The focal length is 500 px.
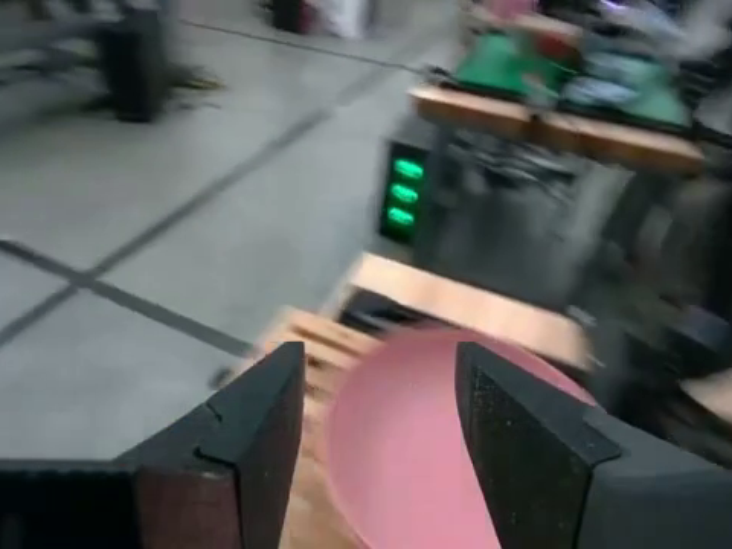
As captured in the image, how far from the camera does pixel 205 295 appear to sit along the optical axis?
5.370 feet

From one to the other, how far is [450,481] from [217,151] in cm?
238.9

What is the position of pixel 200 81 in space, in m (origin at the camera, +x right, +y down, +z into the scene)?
(-1.052, -1.220, 3.071)

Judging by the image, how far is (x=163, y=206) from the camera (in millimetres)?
2027

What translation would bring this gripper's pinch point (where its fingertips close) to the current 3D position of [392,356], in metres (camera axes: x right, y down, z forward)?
(0.013, 0.036, 0.227)

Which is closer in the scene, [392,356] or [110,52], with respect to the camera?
[392,356]

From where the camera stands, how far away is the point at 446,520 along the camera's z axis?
0.285 meters

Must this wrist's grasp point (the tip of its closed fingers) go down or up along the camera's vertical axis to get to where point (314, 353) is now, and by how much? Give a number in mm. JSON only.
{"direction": "down", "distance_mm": 41}

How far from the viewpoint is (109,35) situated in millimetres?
2364

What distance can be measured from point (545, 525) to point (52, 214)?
7.455ft

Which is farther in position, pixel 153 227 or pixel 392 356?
pixel 153 227

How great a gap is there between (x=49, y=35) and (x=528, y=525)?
2.932 metres

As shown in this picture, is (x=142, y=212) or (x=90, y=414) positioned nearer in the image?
(x=90, y=414)

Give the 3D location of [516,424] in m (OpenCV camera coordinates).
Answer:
(0.023, 0.023, 0.078)

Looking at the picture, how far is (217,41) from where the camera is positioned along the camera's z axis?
3579 mm

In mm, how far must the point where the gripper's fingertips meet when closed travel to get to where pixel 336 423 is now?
193

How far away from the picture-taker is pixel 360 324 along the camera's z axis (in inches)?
16.61

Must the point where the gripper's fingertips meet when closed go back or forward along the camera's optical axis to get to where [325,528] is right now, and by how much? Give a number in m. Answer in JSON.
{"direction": "forward", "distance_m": 0.170}

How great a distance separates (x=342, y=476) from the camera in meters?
0.266

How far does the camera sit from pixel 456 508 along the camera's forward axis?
29.4 cm

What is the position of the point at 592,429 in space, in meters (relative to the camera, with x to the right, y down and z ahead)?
(0.030, 0.021, 0.068)

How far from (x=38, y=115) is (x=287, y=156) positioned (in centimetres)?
143.2

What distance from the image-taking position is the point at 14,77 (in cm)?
275.5

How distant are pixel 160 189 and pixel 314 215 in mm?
703

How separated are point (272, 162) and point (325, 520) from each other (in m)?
2.247

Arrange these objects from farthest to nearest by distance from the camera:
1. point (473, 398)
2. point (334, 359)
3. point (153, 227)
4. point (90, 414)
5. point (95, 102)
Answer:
point (95, 102), point (153, 227), point (90, 414), point (334, 359), point (473, 398)

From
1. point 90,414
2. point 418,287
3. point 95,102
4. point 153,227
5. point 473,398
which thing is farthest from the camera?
point 95,102
